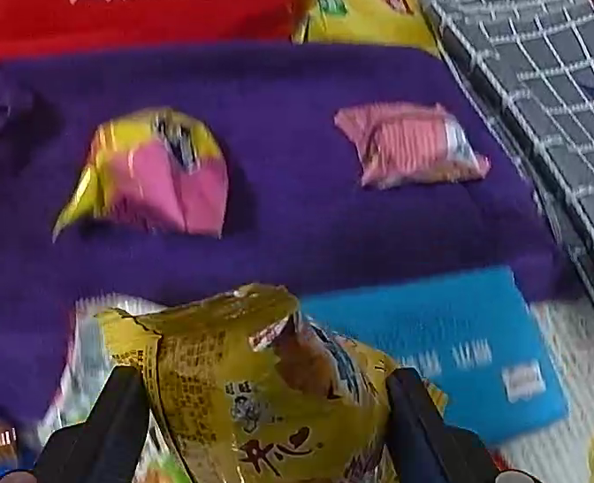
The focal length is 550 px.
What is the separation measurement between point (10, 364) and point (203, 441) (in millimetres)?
156

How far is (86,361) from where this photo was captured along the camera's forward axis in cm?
21.2

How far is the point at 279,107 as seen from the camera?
1.243ft

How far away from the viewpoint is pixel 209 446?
0.317 ft

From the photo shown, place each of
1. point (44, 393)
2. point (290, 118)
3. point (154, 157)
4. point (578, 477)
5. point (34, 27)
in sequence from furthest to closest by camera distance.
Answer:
point (290, 118) > point (34, 27) > point (578, 477) > point (154, 157) > point (44, 393)

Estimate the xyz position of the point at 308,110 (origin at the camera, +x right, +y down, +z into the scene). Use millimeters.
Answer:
(8, -94, 382)

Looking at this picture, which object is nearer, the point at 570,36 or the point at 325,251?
the point at 325,251

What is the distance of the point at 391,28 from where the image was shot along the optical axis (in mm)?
423

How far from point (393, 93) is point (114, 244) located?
0.24 meters

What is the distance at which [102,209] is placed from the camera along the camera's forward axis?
26.3 centimetres

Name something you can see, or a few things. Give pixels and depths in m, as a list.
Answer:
- yellow snack bag (288, 446): 0.092 m

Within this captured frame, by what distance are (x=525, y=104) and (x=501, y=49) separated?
110 mm

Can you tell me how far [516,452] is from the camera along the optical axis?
0.27 metres

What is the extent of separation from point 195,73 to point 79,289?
0.18 meters

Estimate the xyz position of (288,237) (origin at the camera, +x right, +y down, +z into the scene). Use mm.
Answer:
(-5, -2, 318)

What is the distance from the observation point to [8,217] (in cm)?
26.3

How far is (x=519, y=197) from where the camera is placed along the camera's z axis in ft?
1.10
